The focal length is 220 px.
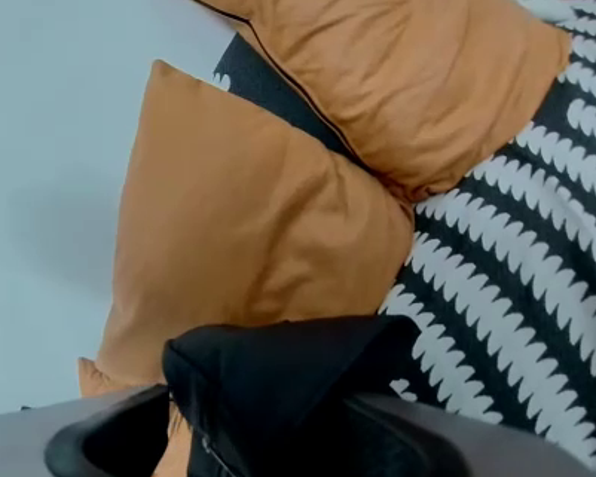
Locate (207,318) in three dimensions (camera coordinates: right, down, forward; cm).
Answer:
(-10.4, 9.3, 23.5)

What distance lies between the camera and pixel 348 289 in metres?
0.266

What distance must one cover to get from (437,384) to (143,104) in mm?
438

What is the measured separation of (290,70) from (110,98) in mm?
283

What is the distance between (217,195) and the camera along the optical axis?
224 millimetres

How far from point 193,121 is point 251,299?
20.9cm

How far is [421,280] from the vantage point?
257mm

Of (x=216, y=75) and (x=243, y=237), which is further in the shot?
(x=216, y=75)

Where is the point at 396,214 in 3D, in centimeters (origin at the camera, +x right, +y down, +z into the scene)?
(12.7, -3.2, 29.4)

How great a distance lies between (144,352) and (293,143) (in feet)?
1.118

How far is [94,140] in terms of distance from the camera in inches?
10.77

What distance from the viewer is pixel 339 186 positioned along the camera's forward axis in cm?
27.3

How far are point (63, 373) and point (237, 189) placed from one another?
0.848 meters

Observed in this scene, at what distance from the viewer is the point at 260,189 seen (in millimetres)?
238

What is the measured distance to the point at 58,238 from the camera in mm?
293

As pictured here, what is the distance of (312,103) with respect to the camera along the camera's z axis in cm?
28.4

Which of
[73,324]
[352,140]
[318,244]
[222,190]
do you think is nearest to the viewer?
[222,190]

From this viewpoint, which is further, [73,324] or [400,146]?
[73,324]

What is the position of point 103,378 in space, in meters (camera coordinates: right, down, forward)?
(-0.471, 0.337, 0.351)

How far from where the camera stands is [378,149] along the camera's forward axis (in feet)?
0.911

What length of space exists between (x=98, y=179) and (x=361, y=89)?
1.401 ft

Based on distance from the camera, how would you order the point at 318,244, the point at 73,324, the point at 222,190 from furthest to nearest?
the point at 73,324 > the point at 318,244 > the point at 222,190

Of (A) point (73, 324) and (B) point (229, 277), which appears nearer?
(B) point (229, 277)
